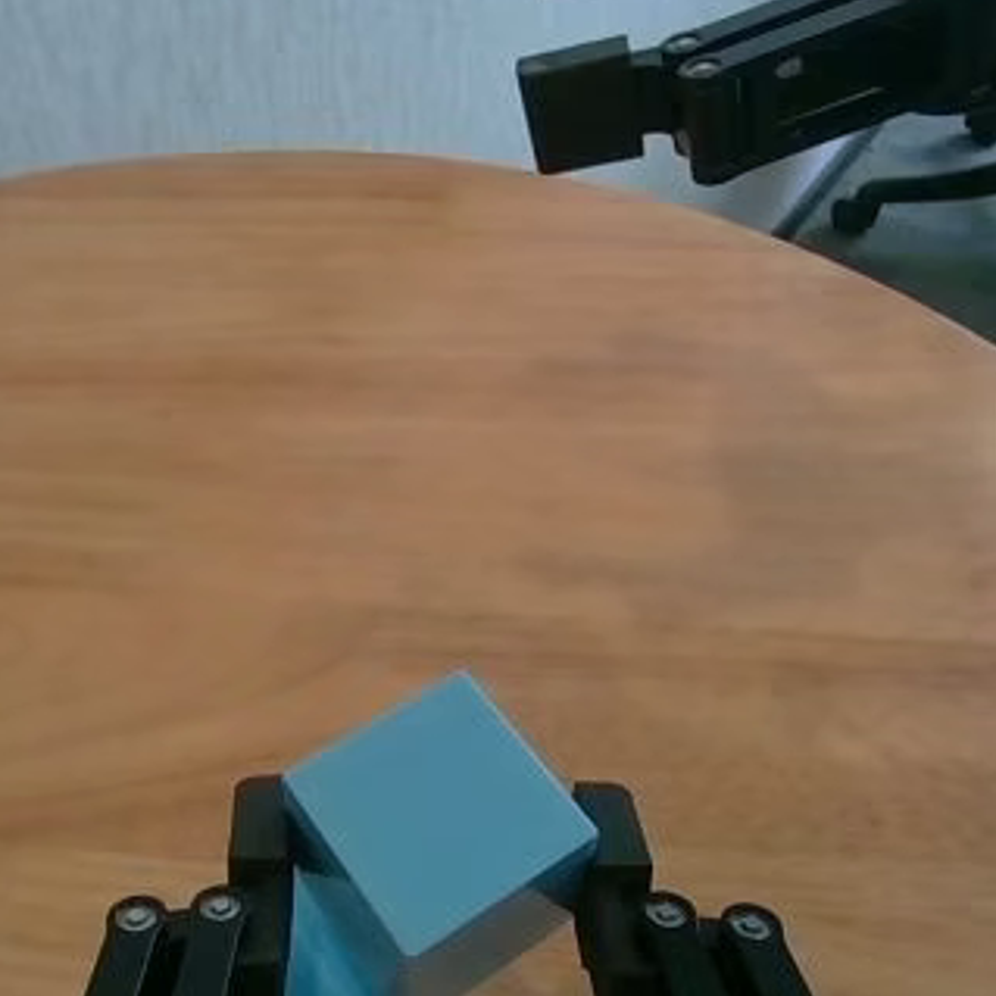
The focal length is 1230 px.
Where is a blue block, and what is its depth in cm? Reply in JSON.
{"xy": [451, 832], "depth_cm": 15.8}
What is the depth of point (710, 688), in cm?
29.0
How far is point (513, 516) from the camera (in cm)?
33.4
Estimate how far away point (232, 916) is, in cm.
14.8
